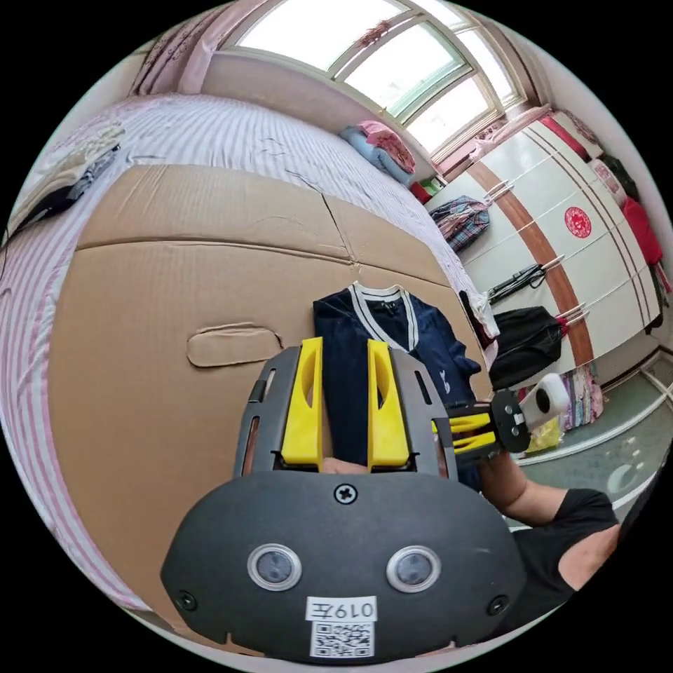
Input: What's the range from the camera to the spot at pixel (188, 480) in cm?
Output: 16.3
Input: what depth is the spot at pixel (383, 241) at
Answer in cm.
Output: 73.5
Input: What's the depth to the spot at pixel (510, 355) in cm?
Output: 200.8
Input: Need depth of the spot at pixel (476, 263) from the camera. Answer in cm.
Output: 240.3
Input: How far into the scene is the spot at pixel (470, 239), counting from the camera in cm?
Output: 225.0
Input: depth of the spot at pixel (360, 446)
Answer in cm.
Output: 31.6
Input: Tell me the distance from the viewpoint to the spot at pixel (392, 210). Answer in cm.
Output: 113.2
